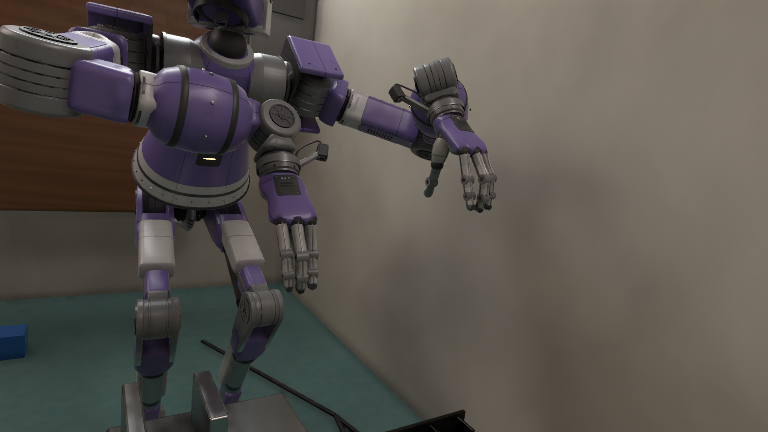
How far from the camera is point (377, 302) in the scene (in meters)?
1.649

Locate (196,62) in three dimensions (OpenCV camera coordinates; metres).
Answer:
(-0.356, -0.292, 0.864)

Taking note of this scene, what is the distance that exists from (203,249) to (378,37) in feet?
4.355

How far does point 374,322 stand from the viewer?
166.5 centimetres

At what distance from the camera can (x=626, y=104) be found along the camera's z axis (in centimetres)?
88.4

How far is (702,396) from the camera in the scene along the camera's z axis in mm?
768

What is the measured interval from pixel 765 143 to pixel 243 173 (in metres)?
1.051

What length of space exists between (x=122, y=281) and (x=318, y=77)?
1.628 meters

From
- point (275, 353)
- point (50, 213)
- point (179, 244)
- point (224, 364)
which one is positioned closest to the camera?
point (224, 364)

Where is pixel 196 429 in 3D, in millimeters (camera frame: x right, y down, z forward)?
(-305, 348, 741)

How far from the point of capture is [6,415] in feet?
3.968

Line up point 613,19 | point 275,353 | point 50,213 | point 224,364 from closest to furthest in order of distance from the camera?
1. point 613,19
2. point 224,364
3. point 275,353
4. point 50,213

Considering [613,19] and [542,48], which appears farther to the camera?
[542,48]

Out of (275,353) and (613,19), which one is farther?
(275,353)

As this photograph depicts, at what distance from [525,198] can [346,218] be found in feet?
3.007

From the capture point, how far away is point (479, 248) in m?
1.216

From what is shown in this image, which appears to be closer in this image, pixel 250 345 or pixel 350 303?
pixel 250 345

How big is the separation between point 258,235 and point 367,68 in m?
1.099

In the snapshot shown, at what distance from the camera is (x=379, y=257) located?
164.1 centimetres

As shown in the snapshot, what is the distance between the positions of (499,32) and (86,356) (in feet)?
5.411

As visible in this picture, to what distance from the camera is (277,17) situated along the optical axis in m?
2.035

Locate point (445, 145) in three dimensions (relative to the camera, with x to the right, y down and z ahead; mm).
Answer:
(101, -116, 750)

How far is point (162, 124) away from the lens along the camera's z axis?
1.926 feet
